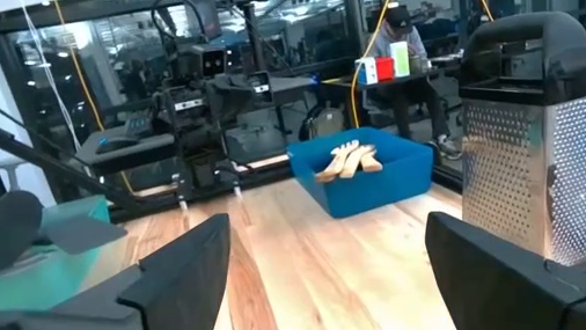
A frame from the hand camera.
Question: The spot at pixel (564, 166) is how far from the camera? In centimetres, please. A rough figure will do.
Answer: 32

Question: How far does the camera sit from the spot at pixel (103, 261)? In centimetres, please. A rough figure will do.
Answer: 58

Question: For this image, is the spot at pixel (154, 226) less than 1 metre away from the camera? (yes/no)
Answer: Yes

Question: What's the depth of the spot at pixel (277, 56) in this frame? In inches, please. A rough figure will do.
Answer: 145

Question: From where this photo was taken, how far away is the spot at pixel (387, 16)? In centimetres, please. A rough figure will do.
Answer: 266

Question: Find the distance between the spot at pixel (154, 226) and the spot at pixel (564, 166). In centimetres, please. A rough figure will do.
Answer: 61

